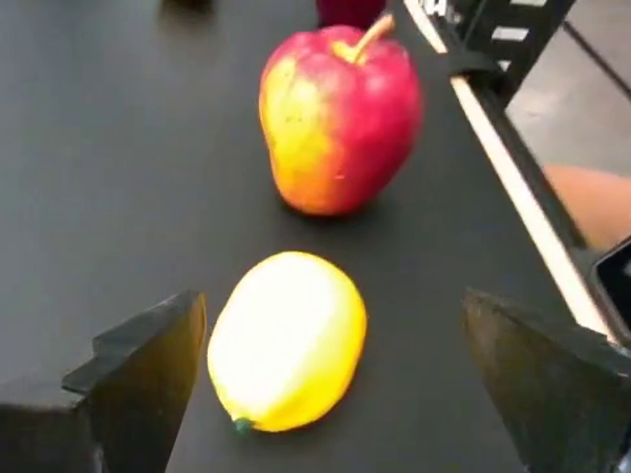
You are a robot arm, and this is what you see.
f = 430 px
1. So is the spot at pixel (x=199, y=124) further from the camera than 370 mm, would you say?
no
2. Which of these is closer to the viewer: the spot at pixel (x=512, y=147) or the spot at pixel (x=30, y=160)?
The spot at pixel (x=30, y=160) sits closer.
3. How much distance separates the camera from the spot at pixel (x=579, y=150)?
Looks like 1685 mm.
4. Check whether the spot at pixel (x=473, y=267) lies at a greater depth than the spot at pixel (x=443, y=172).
no
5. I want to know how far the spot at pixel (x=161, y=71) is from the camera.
Roughly 285 mm.
